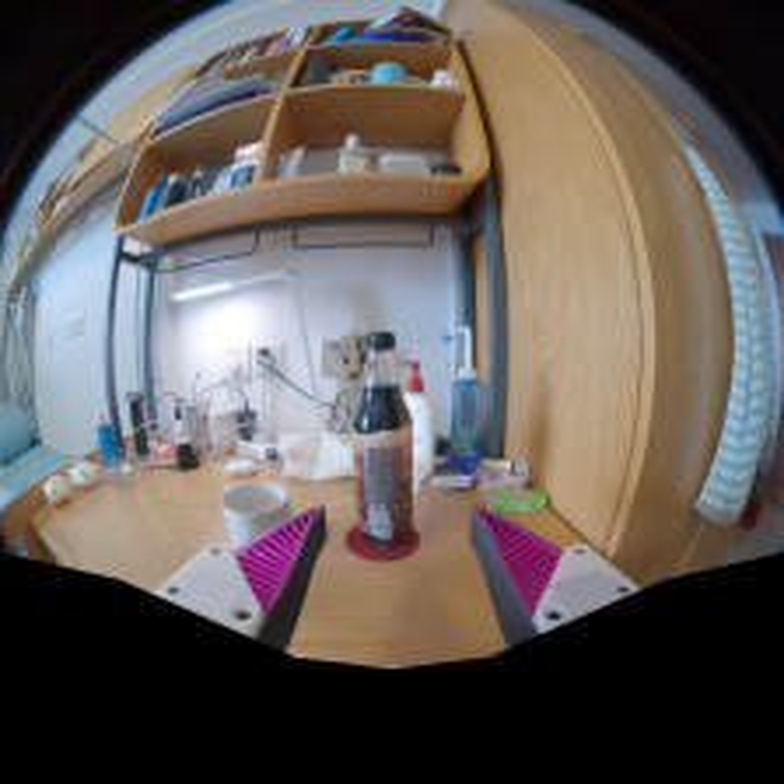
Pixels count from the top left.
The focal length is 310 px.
Q: In image terms, which way, right or left, should the gripper shift to go from the white cup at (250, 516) over to the dark bottle at (383, 425)?
1: left 2: right
A: 2
Q: If the arm picks up the white cup and sets it down on the dark bottle at (383, 425), is its sideways motion in the image leftward?
1: yes 2: no
A: 2
